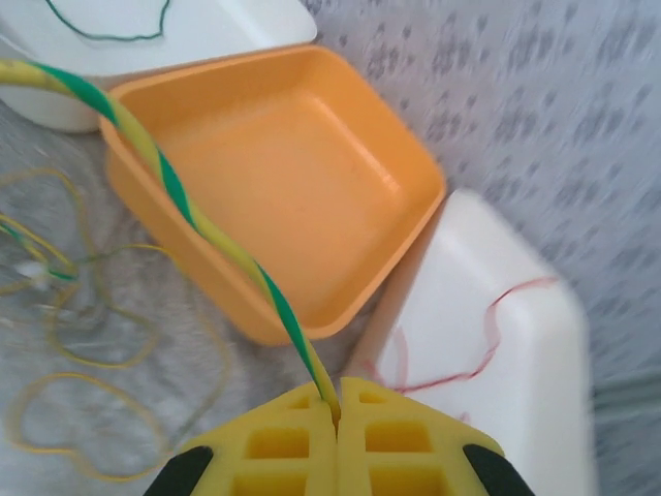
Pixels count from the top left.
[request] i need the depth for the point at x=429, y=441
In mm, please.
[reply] 66
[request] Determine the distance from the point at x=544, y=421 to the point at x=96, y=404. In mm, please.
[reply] 454
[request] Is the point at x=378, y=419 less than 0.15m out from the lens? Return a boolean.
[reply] true
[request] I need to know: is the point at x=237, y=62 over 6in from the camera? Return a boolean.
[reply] true
